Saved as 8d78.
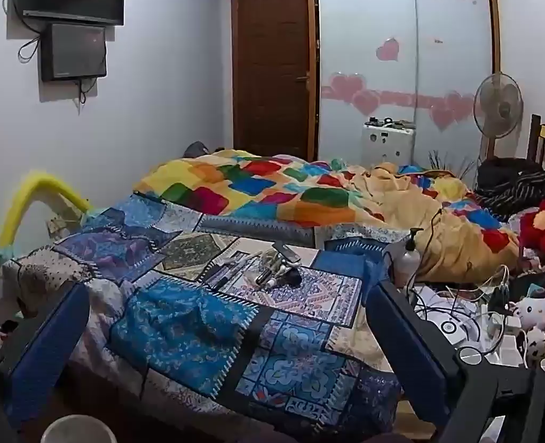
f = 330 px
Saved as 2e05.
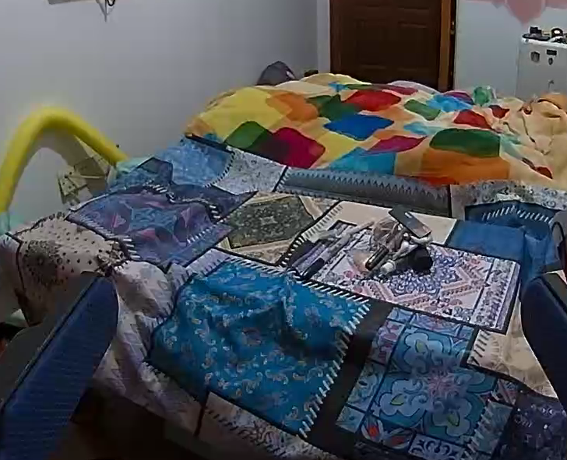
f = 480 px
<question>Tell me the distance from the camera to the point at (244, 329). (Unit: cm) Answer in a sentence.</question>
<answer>It's about 64 centimetres away.</answer>
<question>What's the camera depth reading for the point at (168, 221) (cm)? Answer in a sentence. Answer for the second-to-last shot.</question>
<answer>The camera is 110 centimetres from the point at (168, 221).</answer>
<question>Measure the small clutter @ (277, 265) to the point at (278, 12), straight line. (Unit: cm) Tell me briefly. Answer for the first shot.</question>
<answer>Around 292 centimetres, point to point.</answer>
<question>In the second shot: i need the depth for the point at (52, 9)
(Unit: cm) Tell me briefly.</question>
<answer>Roughly 133 centimetres.</answer>
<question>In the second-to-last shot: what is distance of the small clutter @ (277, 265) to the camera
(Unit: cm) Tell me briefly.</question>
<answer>73 centimetres.</answer>
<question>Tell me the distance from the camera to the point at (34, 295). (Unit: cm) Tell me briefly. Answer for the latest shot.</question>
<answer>Maybe 77 centimetres.</answer>
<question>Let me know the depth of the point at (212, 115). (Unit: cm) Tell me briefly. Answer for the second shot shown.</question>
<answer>125 centimetres.</answer>
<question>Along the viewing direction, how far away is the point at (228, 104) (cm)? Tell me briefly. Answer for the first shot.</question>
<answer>Roughly 325 centimetres from the viewpoint.</answer>
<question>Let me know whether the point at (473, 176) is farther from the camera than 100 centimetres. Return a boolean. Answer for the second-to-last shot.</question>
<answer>True</answer>
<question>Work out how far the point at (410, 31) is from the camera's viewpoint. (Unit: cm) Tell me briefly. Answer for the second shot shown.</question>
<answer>Depth: 293 centimetres.</answer>
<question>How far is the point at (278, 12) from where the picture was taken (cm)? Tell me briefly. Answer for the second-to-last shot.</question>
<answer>About 275 centimetres from the camera.</answer>
